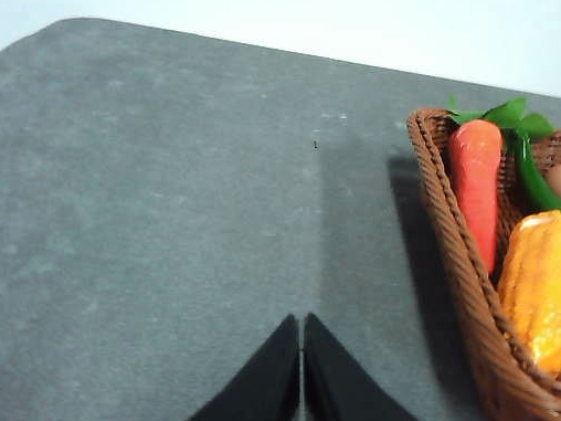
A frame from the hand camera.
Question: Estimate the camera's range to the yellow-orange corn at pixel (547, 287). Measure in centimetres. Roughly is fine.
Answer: 25 centimetres.

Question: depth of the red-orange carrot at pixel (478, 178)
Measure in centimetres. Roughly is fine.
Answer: 35 centimetres.

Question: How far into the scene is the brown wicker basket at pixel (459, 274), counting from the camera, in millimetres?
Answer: 244 millimetres.

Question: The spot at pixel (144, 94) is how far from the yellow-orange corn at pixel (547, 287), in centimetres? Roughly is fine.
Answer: 42 centimetres.

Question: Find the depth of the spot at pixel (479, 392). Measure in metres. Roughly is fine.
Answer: 0.26 metres.

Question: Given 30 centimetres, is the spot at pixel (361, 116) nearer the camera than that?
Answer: No.

